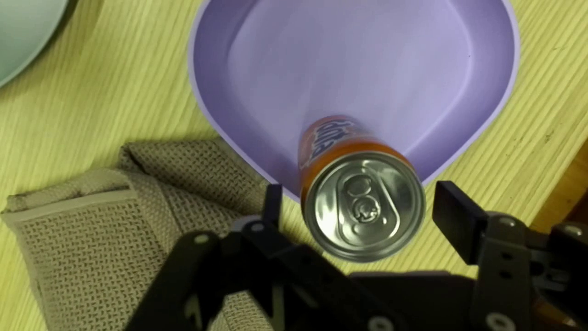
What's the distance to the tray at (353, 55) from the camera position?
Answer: I'd estimate 23.9cm.
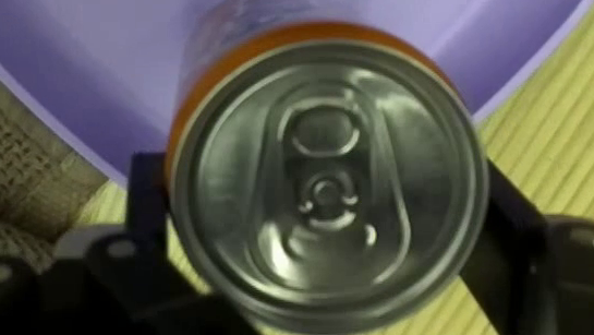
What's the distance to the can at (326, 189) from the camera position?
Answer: I'd estimate 14.8cm.
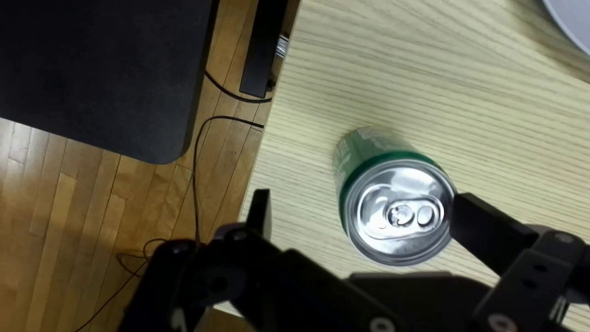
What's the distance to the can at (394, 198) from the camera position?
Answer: I'd estimate 16.0cm.
